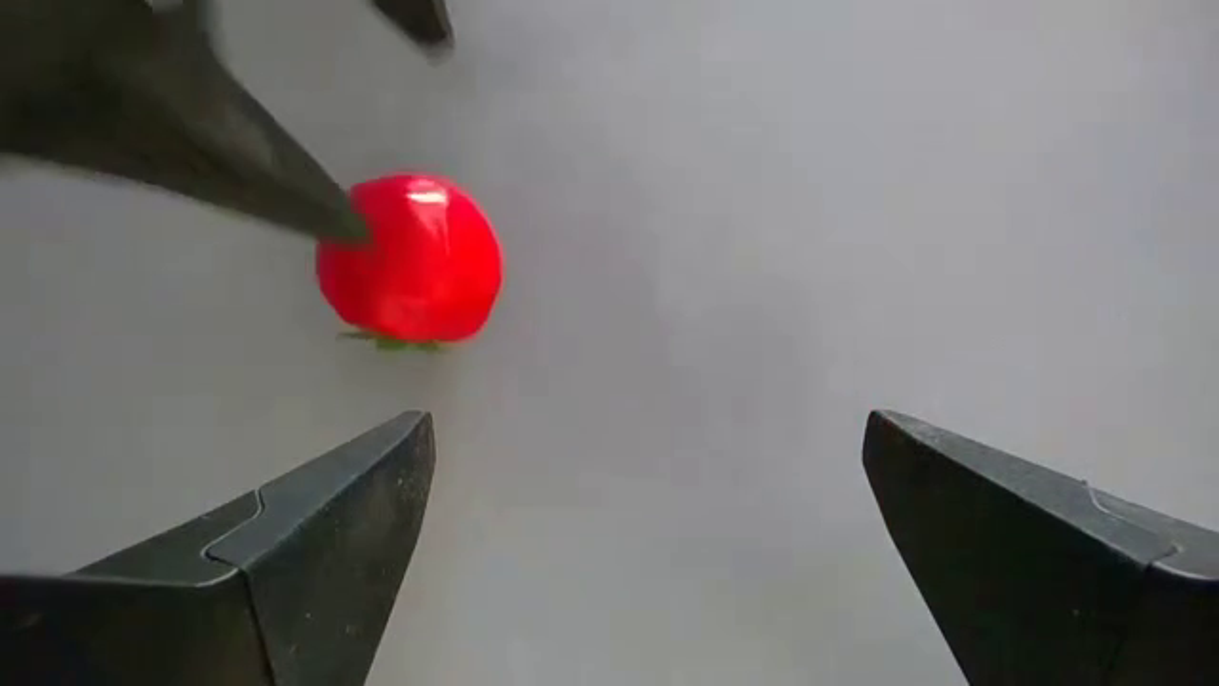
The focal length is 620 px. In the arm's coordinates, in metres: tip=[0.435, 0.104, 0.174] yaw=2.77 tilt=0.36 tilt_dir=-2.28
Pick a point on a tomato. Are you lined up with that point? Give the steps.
Tomato: at (408, 258)
Going straight down, the gripper lands at: (584, 376)
Gap right in the picture ~ -0.066 m
Gap up in the picture ~ 0.045 m
Picture right, in the arm's axes = (cos(yaw), sin(yaw)) = (cos(2.77), sin(2.77)) = (-0.932, 0.363)
Picture up, in the arm's axes = (-sin(yaw), cos(yaw)) = (-0.363, -0.932)
Move = gap right * picture right + gap up * picture up = -0.066 * (-0.932, 0.363) + 0.045 * (-0.363, -0.932) = (0.045, -0.066) m
Goal = tip + move = (0.435, 0.104) + (0.045, -0.066) = (0.480, 0.038) m
Distance to move = sqrt(0.045**2 + (-0.066)**2) = 0.080 m
Lined up (within 0.02 m)? 0.080 >= 0.02, so no
